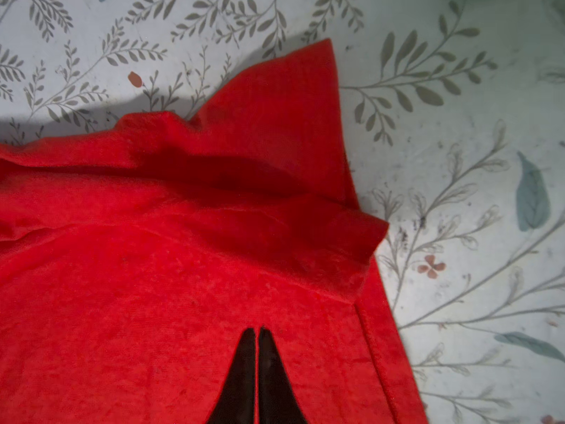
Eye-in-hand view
the point at <33, 223> z distance from camera:
13.3 cm
range the point at <33, 223> to the point at <243, 235>:
13.5 cm
which farther the point at <155, 60> or the point at <123, 275>:
the point at <123, 275>
the point at <282, 296> or the point at <125, 194> in front:
the point at <125, 194>
distance camera to the point at <243, 235>:
12.4 cm
measured distance the point at <125, 194> to the point at <405, 376>:
17.6 cm
the point at <405, 376> depth estimate:
14.4 cm
